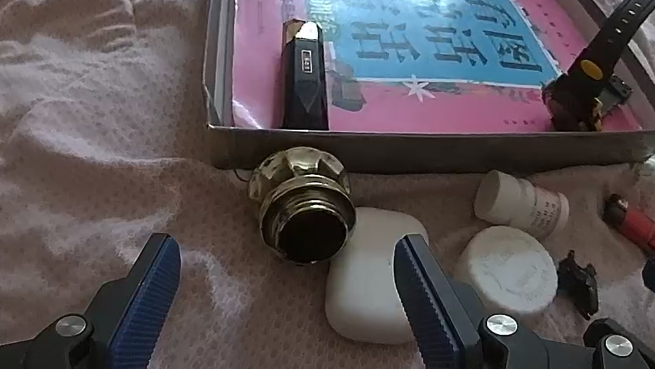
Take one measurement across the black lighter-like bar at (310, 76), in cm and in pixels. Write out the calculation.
Physical size ≈ 2.0 cm
Edges: (284, 76), (325, 76)
Size in pixels = 325 − 284 = 41 px
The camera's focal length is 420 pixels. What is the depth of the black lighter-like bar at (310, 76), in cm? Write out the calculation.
Distance from the camera = focal length × physical size ÷ size in pixels = 420 × 2.0 ÷ 41 = 20.5 cm
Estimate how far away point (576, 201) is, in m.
0.203
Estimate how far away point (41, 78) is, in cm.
19.9
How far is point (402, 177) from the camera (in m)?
0.189
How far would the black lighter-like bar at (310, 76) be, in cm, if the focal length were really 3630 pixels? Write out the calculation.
Distance from the camera = focal length × physical size ÷ size in pixels = 3630 × 2.0 ÷ 41 = 177.1 cm
